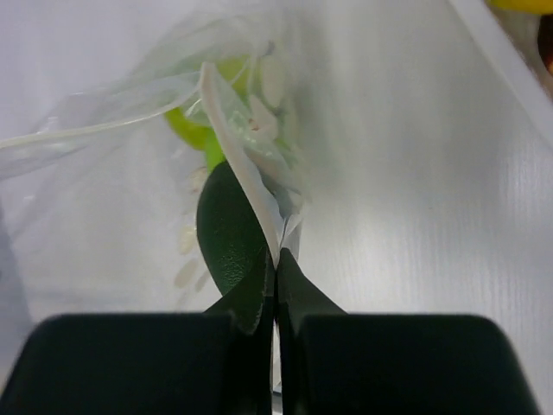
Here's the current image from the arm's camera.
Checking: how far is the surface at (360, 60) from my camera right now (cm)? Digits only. 25.1
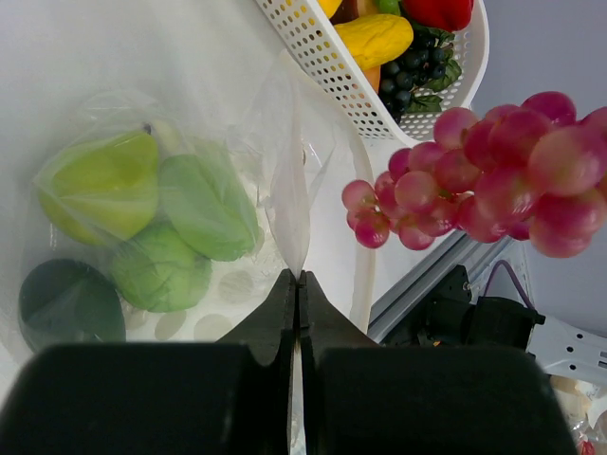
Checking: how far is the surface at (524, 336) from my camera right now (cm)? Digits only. 41.7
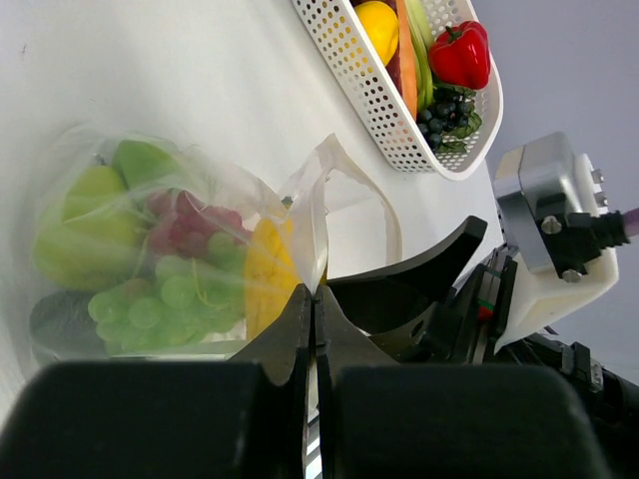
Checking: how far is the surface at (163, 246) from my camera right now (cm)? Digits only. 27.9
